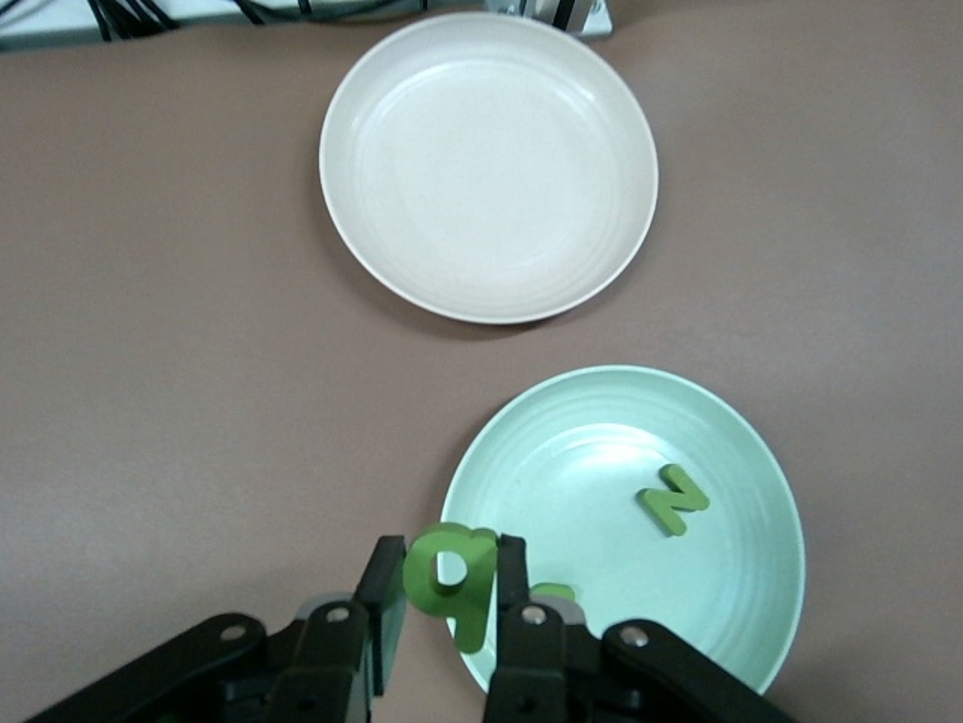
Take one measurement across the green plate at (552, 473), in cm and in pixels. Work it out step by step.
True size ≈ 18.8 cm
Edges: (508, 405), (796, 621)
Size in pixels = √((796 - 508)² + (621 - 405)²) = 360 px
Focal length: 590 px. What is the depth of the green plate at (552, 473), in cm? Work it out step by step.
Distance = focal length · true size / size in pixels = 590 · 18.8 / 360 = 30.8 cm
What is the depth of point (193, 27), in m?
0.368
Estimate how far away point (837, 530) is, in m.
0.345
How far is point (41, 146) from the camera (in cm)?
33.7
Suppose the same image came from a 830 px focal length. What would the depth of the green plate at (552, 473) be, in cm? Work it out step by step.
Distance = focal length · true size / size in pixels = 830 · 18.8 / 360 = 43.3 cm
